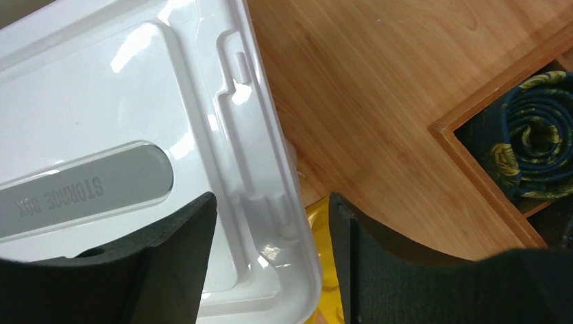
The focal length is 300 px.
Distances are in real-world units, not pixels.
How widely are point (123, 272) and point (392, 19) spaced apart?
286 mm

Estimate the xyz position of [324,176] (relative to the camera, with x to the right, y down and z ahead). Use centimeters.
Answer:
(3.9, 1.5, 30.0)

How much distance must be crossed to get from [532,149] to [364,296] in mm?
220

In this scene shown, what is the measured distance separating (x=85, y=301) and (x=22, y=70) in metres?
0.186

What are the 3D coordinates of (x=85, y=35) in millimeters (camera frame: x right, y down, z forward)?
(-109, -69, 157)

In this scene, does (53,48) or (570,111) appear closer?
(53,48)

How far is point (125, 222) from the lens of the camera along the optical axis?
0.553 feet

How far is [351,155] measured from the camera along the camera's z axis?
11.46 inches

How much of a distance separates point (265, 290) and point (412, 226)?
0.608 ft

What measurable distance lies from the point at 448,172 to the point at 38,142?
317mm

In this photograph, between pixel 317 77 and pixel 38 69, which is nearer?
pixel 38 69

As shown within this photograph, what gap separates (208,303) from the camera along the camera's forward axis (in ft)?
0.548

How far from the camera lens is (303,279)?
15.0 cm

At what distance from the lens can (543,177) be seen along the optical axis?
215 millimetres

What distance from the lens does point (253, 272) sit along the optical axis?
6.19 inches

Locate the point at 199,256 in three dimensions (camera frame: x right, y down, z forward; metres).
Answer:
(-0.035, 0.037, 0.116)

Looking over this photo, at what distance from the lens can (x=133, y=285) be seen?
0.067m

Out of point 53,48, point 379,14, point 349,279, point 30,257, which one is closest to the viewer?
point 349,279

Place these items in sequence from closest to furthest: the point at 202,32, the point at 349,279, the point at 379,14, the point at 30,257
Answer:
the point at 349,279 → the point at 202,32 → the point at 30,257 → the point at 379,14

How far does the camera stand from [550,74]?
0.624 ft

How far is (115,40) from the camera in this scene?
15.2 centimetres

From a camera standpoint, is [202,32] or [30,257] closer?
[202,32]

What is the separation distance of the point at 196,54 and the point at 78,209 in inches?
4.74
